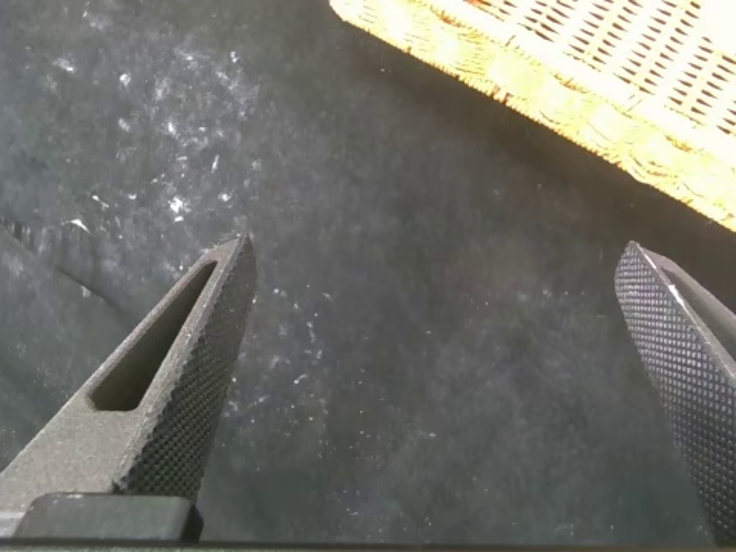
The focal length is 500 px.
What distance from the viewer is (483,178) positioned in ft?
0.891

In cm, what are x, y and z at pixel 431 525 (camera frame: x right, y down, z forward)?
(3.4, 13.4, 26.3)

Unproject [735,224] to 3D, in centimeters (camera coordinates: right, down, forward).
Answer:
(18.3, -2.6, 23.5)

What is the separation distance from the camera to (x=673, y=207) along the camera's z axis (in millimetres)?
248

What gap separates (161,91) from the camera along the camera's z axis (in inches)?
12.64

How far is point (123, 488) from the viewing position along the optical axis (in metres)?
0.069

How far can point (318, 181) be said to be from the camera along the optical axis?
11.54 inches

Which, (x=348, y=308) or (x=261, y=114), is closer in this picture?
(x=348, y=308)

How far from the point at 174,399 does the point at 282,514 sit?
228 millimetres

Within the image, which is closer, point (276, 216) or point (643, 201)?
point (643, 201)

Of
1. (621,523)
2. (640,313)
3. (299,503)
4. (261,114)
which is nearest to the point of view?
(640,313)

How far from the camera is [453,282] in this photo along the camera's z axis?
0.271 m

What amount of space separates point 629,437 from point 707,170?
135 mm

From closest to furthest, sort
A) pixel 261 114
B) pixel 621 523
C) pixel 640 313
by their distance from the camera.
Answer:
pixel 640 313 < pixel 621 523 < pixel 261 114

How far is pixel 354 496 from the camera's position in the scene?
0.898 ft

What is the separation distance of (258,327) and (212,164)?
0.338ft

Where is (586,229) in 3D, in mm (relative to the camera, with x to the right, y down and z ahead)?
(116, -25, 257)

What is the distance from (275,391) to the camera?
28.9 centimetres

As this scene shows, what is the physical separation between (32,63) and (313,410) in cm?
29.6

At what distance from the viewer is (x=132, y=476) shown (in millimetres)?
71

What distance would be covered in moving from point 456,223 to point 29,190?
27.6 centimetres

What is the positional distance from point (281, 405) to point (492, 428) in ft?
0.391
